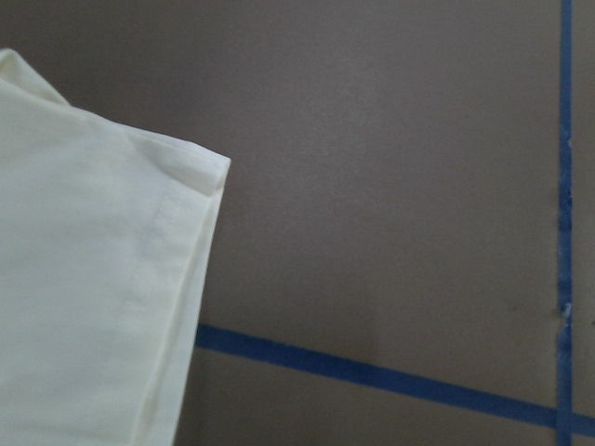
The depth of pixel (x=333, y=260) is 21.4 centimetres.
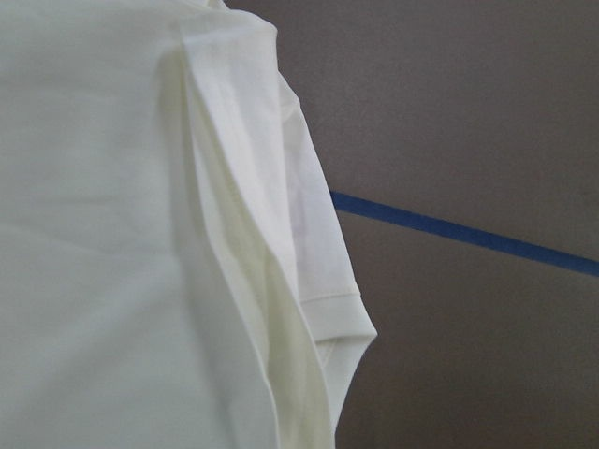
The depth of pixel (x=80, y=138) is 20.5 centimetres.
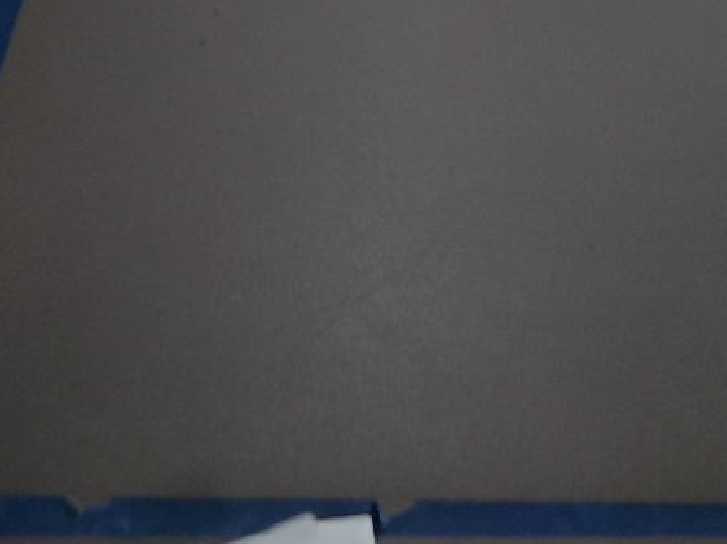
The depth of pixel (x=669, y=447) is 23.3 centimetres.
